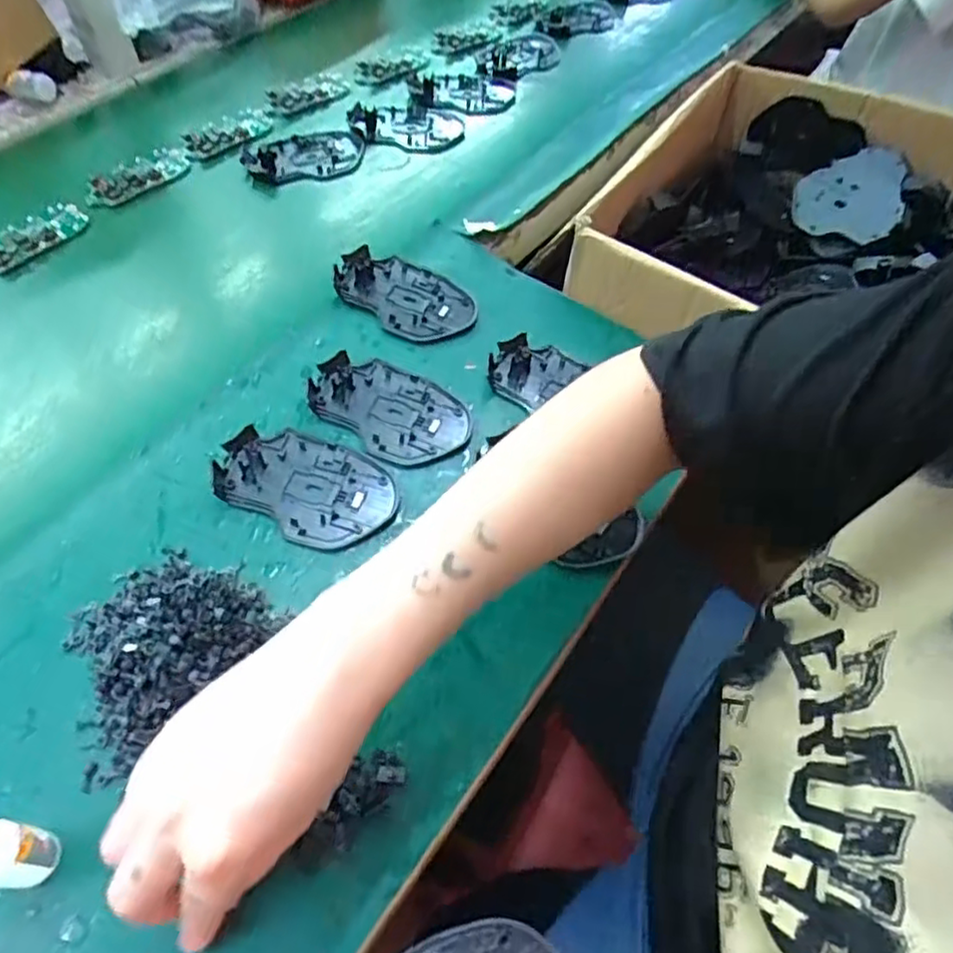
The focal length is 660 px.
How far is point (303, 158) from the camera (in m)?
0.633
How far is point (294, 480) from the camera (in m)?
0.419
